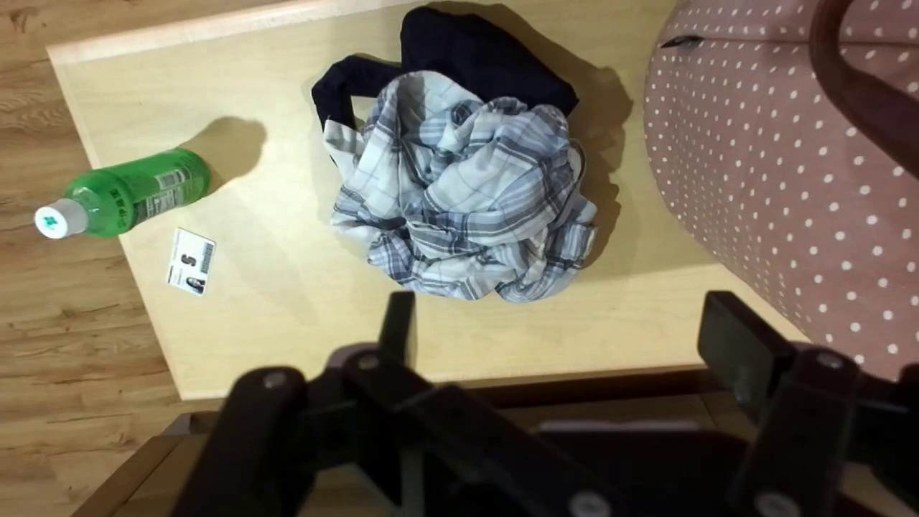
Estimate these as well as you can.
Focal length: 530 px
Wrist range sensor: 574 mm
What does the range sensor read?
The wrist range sensor reads 574 mm.

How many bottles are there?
One bottle

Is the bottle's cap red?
No, it's white.

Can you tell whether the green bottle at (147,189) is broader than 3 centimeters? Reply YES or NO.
YES

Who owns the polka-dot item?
I can't tell who owns it from the photo.

